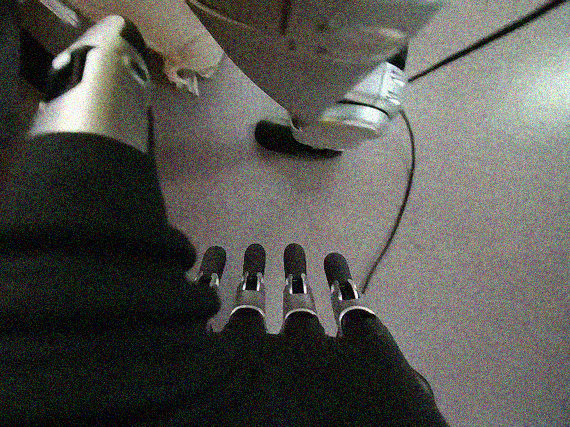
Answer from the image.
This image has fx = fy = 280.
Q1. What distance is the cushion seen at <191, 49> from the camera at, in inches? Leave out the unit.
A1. 20.2

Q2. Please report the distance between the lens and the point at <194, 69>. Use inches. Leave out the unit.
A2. 21.7

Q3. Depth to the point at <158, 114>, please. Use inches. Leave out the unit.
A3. 22.7

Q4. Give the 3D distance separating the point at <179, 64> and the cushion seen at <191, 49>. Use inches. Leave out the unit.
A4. 2.0

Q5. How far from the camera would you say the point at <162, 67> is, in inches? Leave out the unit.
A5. 22.1

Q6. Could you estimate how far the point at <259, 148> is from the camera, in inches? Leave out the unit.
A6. 22.6

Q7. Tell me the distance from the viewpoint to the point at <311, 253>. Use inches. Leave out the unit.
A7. 23.6

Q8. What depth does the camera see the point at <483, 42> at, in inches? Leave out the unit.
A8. 20.0

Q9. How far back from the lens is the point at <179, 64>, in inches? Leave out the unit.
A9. 21.5

